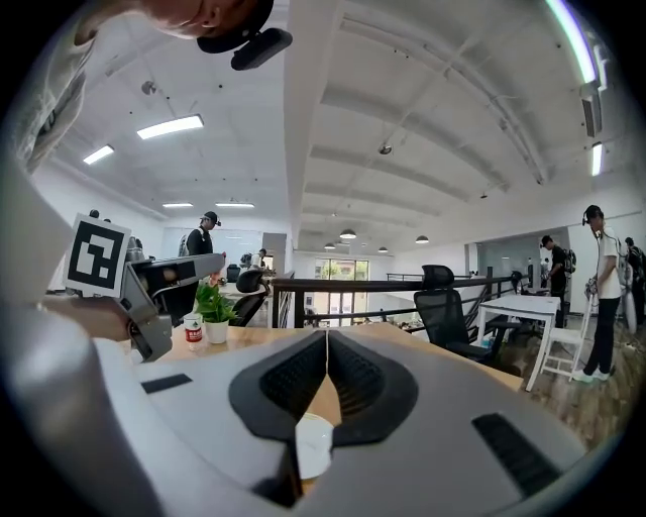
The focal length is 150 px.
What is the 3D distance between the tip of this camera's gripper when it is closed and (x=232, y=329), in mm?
795

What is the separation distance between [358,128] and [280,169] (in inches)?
90.95

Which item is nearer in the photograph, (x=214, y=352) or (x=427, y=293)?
(x=214, y=352)

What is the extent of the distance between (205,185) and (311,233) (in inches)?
186.46

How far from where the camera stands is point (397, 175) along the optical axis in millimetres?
3533

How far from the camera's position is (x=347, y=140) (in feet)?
8.979

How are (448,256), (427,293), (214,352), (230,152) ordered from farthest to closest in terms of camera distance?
(448,256) → (230,152) → (427,293) → (214,352)

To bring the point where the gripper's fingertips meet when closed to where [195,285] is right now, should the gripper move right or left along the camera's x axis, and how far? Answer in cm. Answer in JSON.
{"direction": "left", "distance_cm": 16.7}

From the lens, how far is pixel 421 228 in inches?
239.40

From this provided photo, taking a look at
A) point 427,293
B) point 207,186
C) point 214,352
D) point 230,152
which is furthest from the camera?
point 207,186

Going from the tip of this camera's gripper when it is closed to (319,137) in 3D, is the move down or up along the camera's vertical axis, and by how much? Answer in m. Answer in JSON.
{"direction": "up", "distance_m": 2.502}

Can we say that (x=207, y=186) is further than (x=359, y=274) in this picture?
No

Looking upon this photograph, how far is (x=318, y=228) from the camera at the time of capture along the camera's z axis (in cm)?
678.3

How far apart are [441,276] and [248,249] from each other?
5.603m

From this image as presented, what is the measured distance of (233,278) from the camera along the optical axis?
4.784 metres

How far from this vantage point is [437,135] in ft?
6.831

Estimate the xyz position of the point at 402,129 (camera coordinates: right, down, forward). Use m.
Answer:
(1.366, -2.315, 2.134)

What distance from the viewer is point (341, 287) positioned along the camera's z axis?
982 mm

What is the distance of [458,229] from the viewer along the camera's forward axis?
15.200ft

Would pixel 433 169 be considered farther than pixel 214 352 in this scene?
Yes

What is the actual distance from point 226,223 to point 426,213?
25.224ft

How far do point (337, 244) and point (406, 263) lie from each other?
331.8cm

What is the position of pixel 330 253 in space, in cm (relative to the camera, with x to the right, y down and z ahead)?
(15.5, -12.4, 703.7)

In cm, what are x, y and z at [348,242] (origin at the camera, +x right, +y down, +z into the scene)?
(100.9, -64.7, 707.3)

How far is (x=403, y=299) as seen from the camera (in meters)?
7.230

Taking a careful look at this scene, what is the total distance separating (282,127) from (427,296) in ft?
11.498

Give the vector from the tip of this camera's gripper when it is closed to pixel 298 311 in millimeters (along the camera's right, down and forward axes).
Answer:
(-180, 302, 837)
